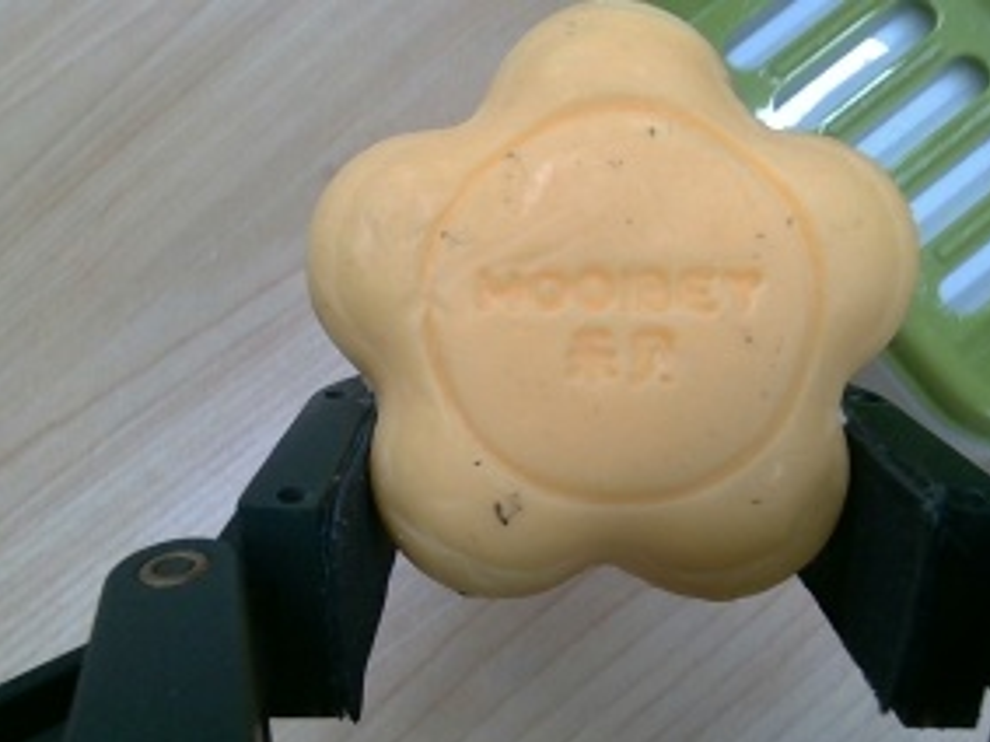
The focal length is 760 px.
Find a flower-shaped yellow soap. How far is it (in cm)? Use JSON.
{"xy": [613, 267], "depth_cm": 6.2}
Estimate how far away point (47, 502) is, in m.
0.167
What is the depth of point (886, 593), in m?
0.074
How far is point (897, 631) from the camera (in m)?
0.072
